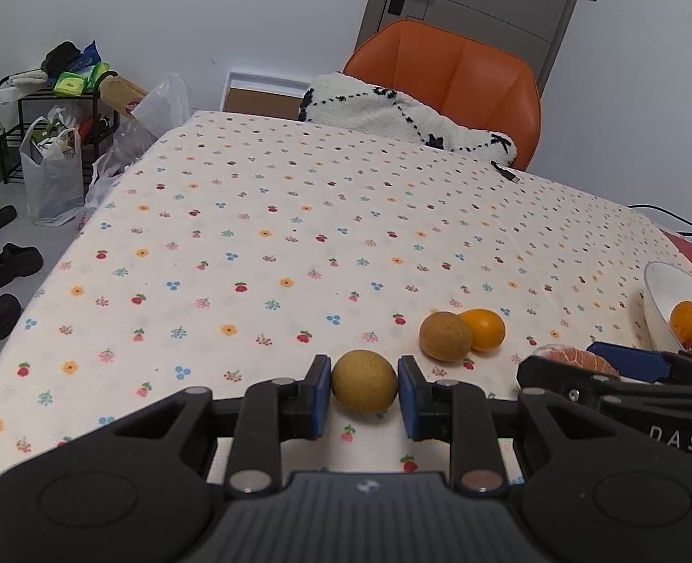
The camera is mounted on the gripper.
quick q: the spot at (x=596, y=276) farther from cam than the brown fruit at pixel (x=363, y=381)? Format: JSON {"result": true}
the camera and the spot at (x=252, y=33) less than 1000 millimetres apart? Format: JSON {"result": false}
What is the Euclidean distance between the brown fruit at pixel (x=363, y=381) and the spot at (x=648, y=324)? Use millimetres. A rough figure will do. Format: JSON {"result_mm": 254}
